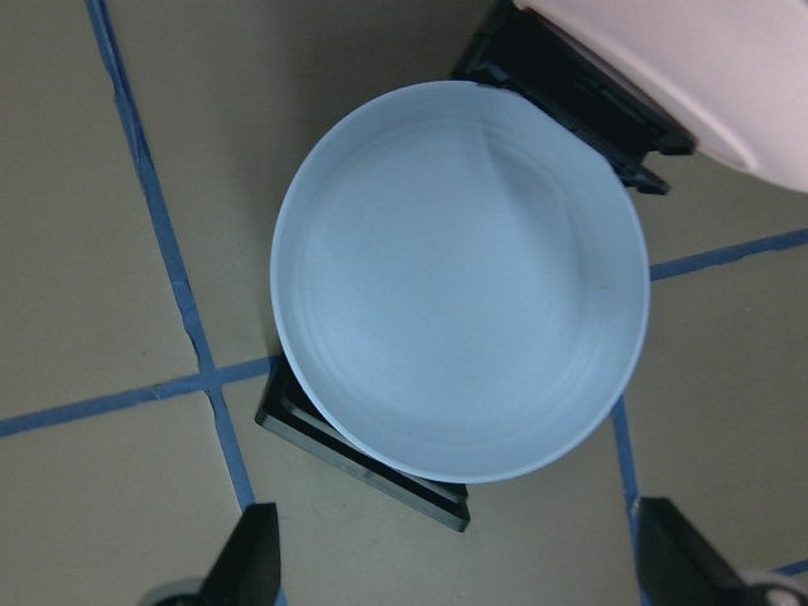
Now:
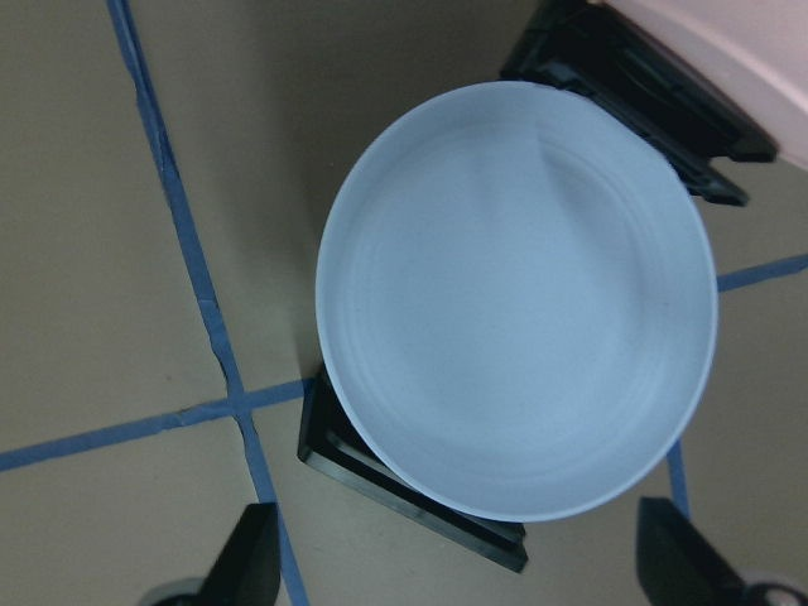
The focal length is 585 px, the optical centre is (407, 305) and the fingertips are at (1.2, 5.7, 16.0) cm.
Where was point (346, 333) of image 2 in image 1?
[301, 310]
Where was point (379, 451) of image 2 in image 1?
[333, 420]
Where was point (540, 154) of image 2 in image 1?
[486, 148]
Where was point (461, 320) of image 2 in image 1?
[412, 300]
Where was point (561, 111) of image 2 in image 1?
[501, 108]
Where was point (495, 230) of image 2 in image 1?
[444, 218]
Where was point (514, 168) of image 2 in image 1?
[461, 161]
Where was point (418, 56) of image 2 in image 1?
[376, 57]
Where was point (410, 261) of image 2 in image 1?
[363, 247]
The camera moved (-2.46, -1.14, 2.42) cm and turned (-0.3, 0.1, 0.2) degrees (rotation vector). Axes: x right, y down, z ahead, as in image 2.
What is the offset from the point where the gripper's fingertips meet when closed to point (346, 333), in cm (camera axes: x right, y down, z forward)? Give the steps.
Match in image 1: (301, 310)
Lens distortion: small
Corrected for the turn = (301, 310) rotated by (0.3, -0.1, -0.2) degrees = (300, 307)
Shift in x = 300 - 346 = -46 px
Pixels from centre = 300 - 407 = -107 px
Depth = (focal length × move right - pixels from centre × move ahead) / shift = (585 × (-2.46) - (-107) × 2.42) / (-46) = (-1439.1 - (-258.94)) / (-46) = -1180.16 / (-46) = 25.7 cm
Right of the camera = (x - centre x) × depth / focal length = (346 - 407) × 25.7 / 585 = -2.7 cm
Down from the camera = (y - centre y) × depth / focal length = (333 - 305) × 25.7 / 585 = 1.2 cm
Offset = (right, down, depth) - fingertips = (-2.7, 1.2, 25.7) - (1.2, 5.7, 16.0) = (-3.9, -4.5, 9.7) cm
Between the fingers? no
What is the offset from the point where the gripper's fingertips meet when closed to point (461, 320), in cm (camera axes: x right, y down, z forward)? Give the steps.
Match in image 1: (412, 300)
Lens distortion: small
Corrected for the turn = (412, 300) rotated by (0.3, -0.1, -0.2) degrees = (411, 297)
Shift in x = 411 - 461 = -50 px
Pixels from centre = 411 - 407 = 4 px
Depth = (focal length × move right - pixels from centre × move ahead) / shift = (585 × (-2.46) - 4 × 2.42) / (-50) = (-1439.1 - 9.68) / (-50) = -1448.78 / (-50) = 29.0 cm
Right of the camera = (x - centre x) × depth / focal length = (461 - 407) × 29.0 / 585 = 2.7 cm
Down from the camera = (y - centre y) × depth / focal length = (320 - 305) × 29.0 / 585 = 0.7 cm
Offset = (right, down, depth) - fingertips = (2.7, 0.7, 29.0) - (1.2, 5.7, 16.0) = (1.5, -5.0, 13.0) cm
Between the fingers? no
